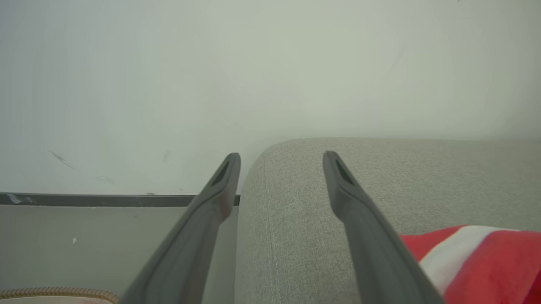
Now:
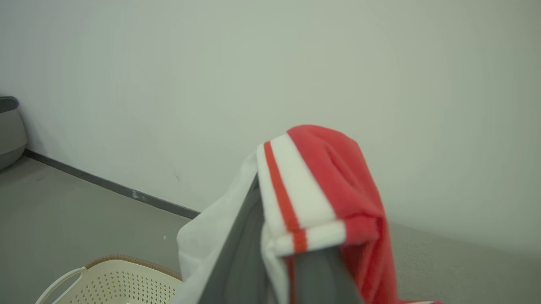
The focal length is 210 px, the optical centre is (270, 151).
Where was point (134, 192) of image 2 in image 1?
[12, 196]
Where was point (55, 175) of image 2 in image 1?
out of view
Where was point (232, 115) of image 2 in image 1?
[94, 38]
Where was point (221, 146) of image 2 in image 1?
[99, 95]
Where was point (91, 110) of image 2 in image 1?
out of view
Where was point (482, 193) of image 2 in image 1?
[431, 83]
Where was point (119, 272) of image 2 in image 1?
out of view
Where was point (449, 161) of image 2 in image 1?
[398, 49]
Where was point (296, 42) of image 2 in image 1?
out of view
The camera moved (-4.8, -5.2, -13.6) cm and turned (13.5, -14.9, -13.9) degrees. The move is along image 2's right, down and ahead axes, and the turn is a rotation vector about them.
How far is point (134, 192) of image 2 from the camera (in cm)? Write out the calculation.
In image 1: (12, 196)
Lens distortion: too large to triangulate
Estimated depth ≈ 81.2 cm
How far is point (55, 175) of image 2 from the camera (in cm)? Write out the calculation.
In image 1: out of view, so can't triangulate
Estimated depth ≈ 85.1 cm
